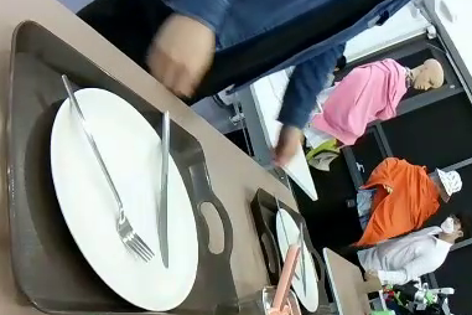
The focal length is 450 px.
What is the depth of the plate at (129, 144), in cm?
47.3
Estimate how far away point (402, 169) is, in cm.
328.4
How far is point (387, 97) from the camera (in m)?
2.56
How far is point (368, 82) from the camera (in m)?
2.51
